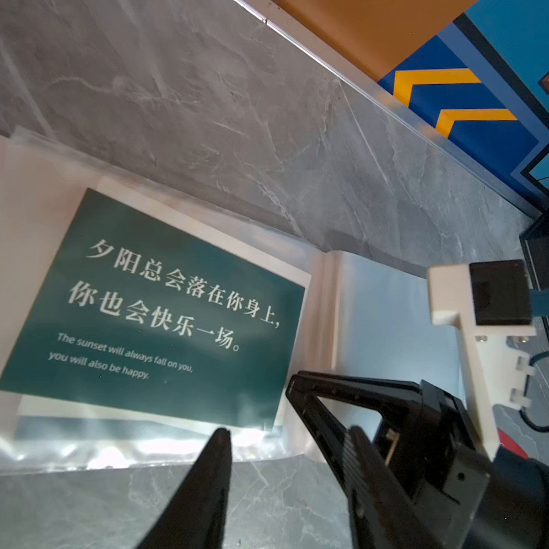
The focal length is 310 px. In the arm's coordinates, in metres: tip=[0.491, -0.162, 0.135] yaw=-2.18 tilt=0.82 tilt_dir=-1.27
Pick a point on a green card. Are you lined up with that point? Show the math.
Green card: at (161, 325)
Where the gripper would land if it went straight down: (199, 387)
Offset right in the picture ≈ -0.021 m
Offset up in the picture ≈ 0.033 m
Picture right, in the arm's axes = (cos(yaw), sin(yaw)) = (cos(-2.18), sin(-2.18)) = (-0.572, -0.820)
Picture up, in the arm's axes = (-sin(yaw), cos(yaw)) = (0.820, -0.572)
Move = offset right * picture right + offset up * picture up = -0.021 * (-0.572, -0.820) + 0.033 * (0.820, -0.572) = (0.039, -0.002) m
Goal = tip + move = (0.491, -0.162) + (0.039, -0.002) = (0.530, -0.164) m
Length of the move = sqrt(0.039^2 + (-0.002)^2) = 0.039 m
Lined up (within 0.02 m)? 0.039 >= 0.02, so no
